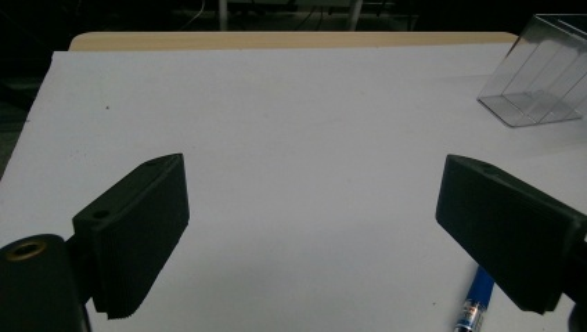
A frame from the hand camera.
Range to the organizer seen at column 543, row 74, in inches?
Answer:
12.2 inches
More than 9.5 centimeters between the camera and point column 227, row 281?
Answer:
yes
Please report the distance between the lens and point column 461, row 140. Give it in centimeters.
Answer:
31.2 centimeters
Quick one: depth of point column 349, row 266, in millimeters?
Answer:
200 millimeters
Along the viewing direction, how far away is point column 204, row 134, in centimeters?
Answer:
26.6 centimeters
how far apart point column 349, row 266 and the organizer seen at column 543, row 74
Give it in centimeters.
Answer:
29.8 centimeters
